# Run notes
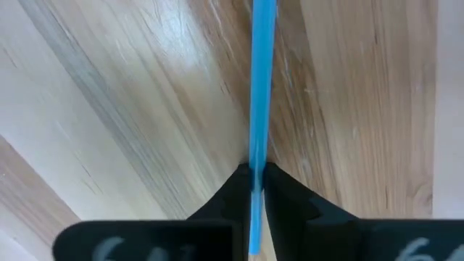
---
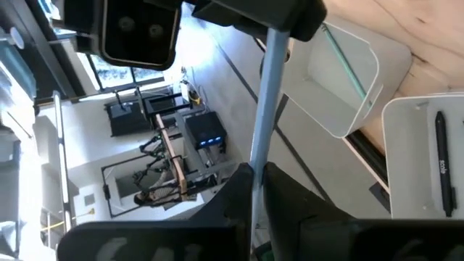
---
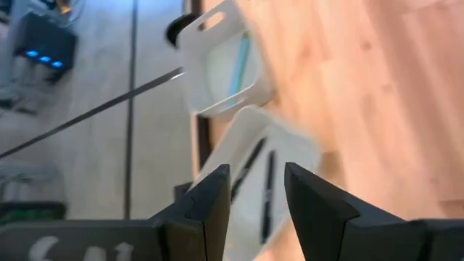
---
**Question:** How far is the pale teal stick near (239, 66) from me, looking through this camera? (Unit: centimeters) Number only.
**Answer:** 45.2

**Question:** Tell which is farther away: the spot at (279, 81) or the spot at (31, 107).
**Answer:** spot at (31, 107)

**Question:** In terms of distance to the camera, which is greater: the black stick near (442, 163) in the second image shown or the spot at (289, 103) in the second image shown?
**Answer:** spot at (289, 103) in the second image shown

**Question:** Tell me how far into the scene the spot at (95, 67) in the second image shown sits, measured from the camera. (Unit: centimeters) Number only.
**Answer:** 404.8

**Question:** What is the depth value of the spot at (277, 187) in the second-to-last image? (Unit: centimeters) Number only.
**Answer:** 7.8

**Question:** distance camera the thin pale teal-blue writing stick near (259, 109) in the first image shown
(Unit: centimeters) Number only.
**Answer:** 8.1

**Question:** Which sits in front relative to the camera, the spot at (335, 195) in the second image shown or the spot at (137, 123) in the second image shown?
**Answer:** spot at (335, 195) in the second image shown

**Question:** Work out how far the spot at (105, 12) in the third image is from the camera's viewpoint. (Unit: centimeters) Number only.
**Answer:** 252.0

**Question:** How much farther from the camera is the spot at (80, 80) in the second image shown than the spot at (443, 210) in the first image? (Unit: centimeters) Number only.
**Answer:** 395.3

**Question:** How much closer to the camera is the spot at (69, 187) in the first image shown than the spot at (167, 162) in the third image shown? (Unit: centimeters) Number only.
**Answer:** 148.8

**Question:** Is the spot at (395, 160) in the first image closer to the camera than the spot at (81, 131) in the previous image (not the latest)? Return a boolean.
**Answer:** true

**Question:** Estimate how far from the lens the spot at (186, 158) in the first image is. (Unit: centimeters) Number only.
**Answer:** 8.7

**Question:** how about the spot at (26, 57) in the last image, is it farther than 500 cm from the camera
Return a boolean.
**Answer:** false

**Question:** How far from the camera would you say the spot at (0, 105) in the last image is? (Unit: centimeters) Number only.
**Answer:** 253.1

